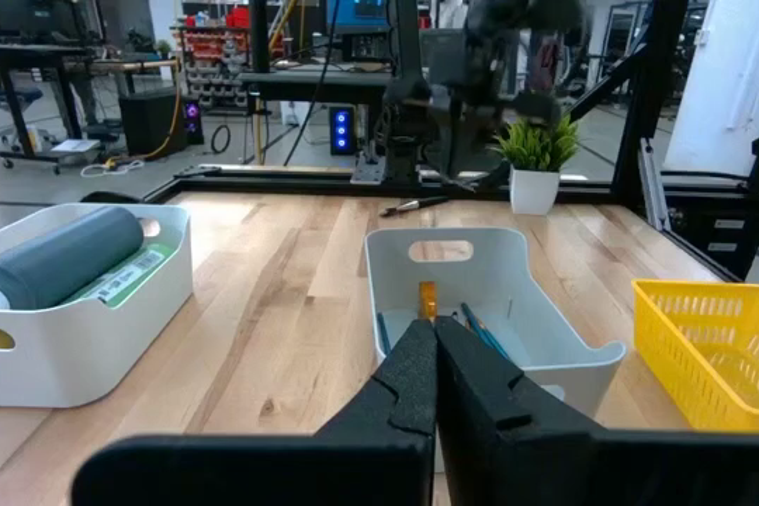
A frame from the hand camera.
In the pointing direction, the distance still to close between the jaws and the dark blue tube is 9 in.
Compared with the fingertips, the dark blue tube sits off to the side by 10 in to the left.
